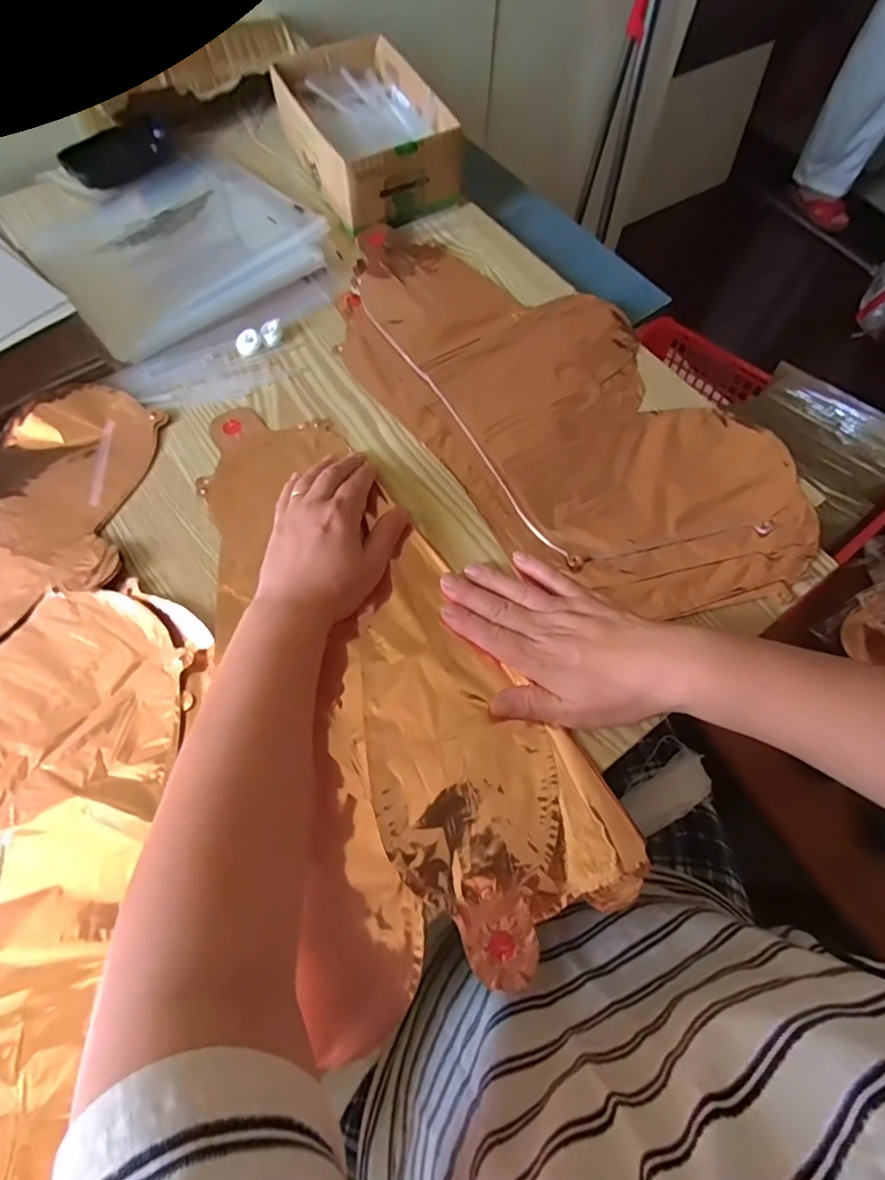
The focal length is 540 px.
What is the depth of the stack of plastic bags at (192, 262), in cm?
53.1
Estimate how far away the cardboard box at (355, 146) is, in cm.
55.1
